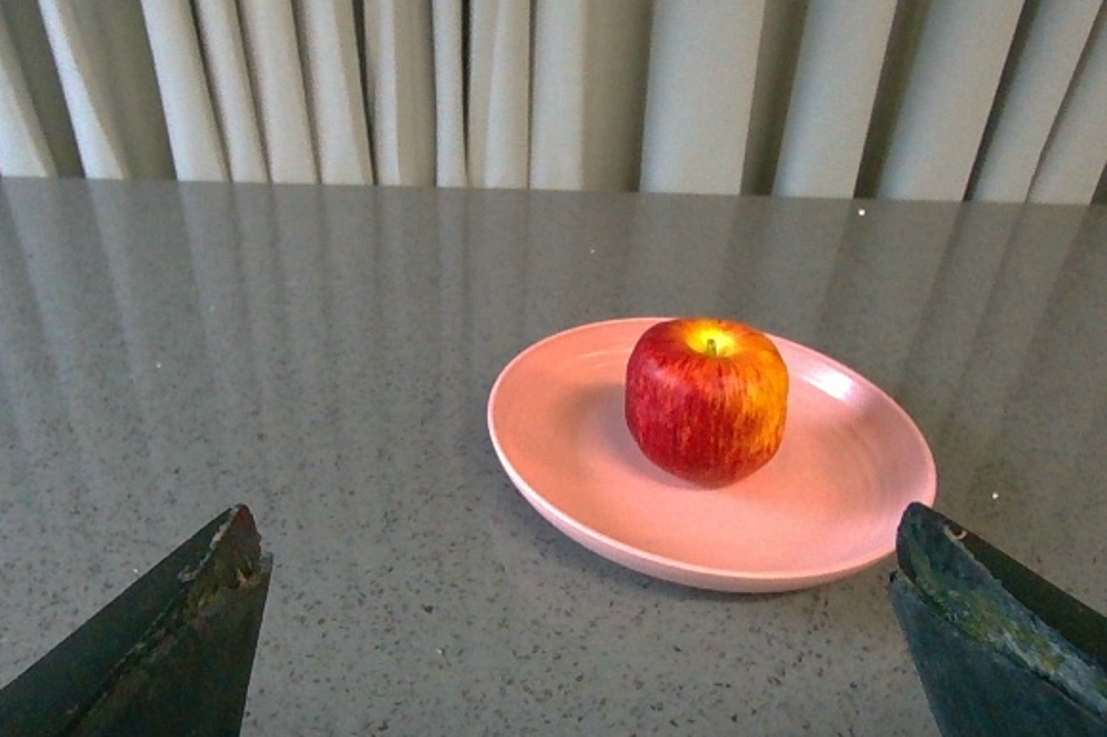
Prompt: Give me the depth of the plate.
1) 233 millimetres
2) 459 millimetres
3) 327 millimetres
Response: 3

Prompt: How wide is the apple from the gripper's point of view?
1) 45 millimetres
2) 67 millimetres
3) 21 millimetres
4) 31 millimetres
Response: 2

Prompt: From where this photo was taken, how far away is the apple?
1) 197 millimetres
2) 305 millimetres
3) 472 millimetres
Response: 2

